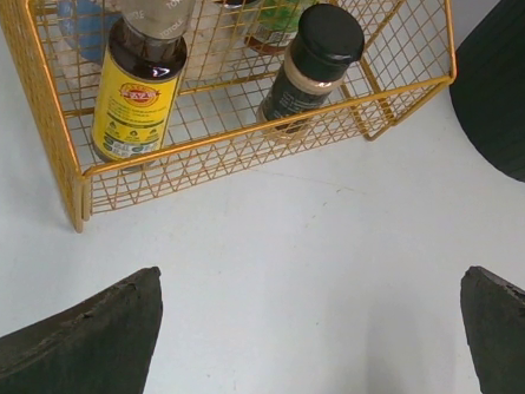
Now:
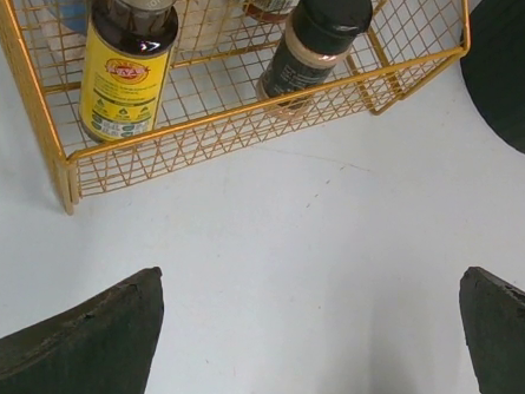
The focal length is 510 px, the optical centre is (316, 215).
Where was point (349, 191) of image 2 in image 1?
[345, 212]
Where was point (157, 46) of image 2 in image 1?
[167, 72]
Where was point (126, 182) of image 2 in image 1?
[134, 200]
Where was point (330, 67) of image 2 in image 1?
[326, 94]
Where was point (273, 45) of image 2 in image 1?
[272, 74]
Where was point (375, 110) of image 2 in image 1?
[369, 135]
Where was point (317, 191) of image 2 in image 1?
[315, 212]
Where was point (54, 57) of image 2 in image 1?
[69, 84]
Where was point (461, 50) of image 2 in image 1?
[449, 78]
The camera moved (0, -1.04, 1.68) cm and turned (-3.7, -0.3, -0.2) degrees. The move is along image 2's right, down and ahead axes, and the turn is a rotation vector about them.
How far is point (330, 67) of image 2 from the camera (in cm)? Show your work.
Match in image 1: (326, 94)
Lens distortion: small
Corrected for the turn = (326, 94) rotated by (3.7, 0.3, 0.2) degrees = (329, 59)
Shift in y = 59 − 67 = -8 px, too small to triangulate
Depth by eye ≈ 30.4 cm
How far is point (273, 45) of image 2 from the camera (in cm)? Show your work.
Match in image 1: (272, 74)
Lens distortion: small
Corrected for the turn = (272, 74) rotated by (3.7, 0.3, 0.2) degrees = (274, 38)
Shift in y = 38 − 45 = -7 px, too small to triangulate
Depth by eye ≈ 40.4 cm
